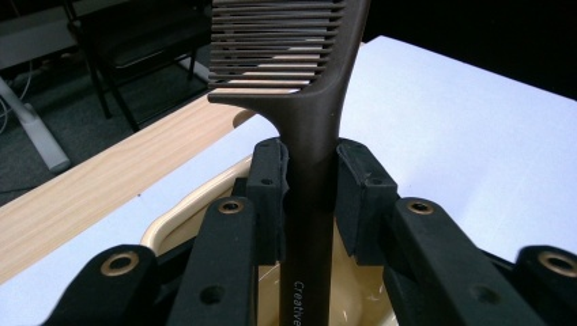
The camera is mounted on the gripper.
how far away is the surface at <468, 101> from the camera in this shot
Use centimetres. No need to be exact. I'd say 33 cm.
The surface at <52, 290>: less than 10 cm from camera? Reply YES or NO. NO
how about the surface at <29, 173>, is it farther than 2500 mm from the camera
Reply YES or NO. NO
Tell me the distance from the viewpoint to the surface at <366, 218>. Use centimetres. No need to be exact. That's 8 cm.
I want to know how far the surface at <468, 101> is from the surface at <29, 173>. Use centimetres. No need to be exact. It's about 142 cm.
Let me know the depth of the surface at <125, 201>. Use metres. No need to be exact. The surface at <125, 201> sits about 0.27 m away.
